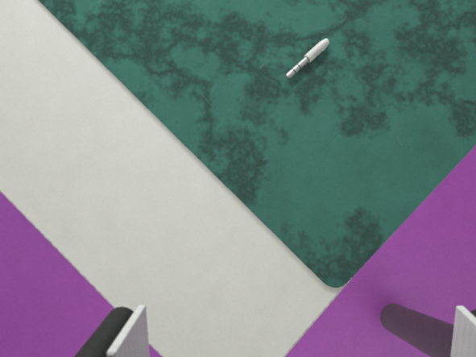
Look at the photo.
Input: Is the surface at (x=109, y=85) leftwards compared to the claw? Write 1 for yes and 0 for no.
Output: 1
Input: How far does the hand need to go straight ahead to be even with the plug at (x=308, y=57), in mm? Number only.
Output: 306
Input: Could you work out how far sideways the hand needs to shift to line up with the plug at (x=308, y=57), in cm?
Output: right by 3.5
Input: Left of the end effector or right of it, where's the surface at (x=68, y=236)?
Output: left
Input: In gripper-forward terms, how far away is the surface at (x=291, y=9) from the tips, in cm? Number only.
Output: 33.8
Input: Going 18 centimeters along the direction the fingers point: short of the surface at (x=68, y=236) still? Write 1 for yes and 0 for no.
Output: 1
